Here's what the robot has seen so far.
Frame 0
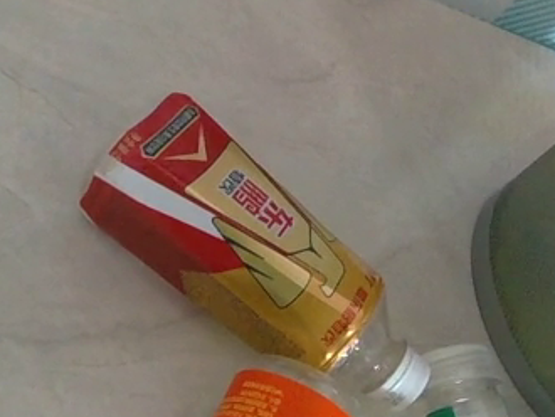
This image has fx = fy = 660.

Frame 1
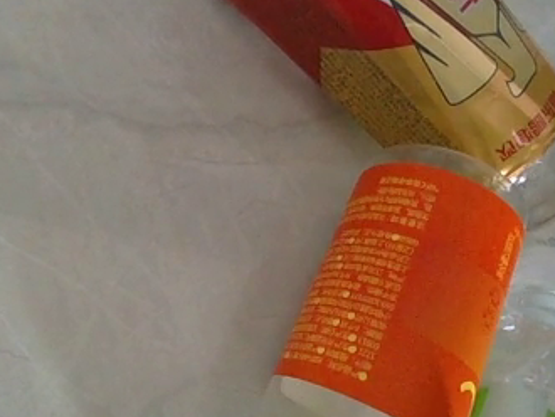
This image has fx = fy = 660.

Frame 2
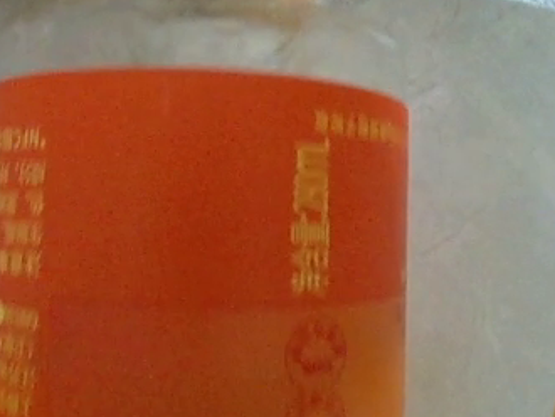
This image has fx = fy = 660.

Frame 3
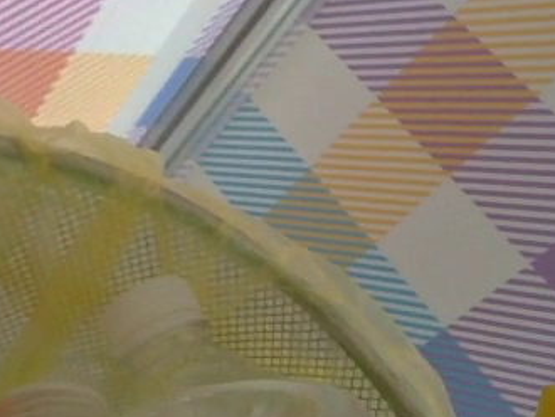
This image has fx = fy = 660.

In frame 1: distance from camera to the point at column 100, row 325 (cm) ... 20
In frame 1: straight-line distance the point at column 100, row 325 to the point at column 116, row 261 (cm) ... 2
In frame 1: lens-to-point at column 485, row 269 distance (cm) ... 20
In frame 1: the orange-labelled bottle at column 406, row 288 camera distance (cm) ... 19
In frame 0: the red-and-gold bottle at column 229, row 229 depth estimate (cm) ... 29
